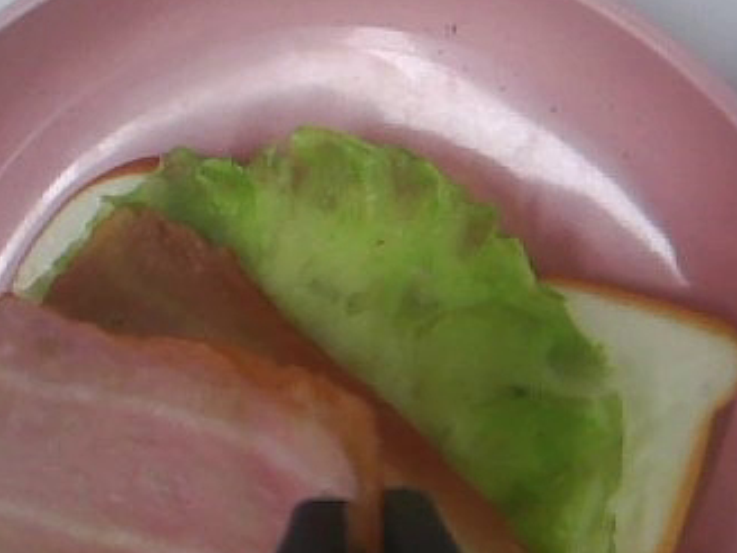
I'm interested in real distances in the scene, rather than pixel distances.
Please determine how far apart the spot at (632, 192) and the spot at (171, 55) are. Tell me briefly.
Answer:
Just about 91 mm.
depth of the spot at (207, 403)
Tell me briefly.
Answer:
It's 161 mm away.
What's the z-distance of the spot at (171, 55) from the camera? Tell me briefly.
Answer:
Roughly 217 mm.
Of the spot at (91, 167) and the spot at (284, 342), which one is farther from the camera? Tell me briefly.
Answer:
The spot at (91, 167), by depth.
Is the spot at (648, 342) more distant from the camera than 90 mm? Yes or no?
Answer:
yes
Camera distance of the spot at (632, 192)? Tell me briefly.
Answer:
Depth: 200 mm.
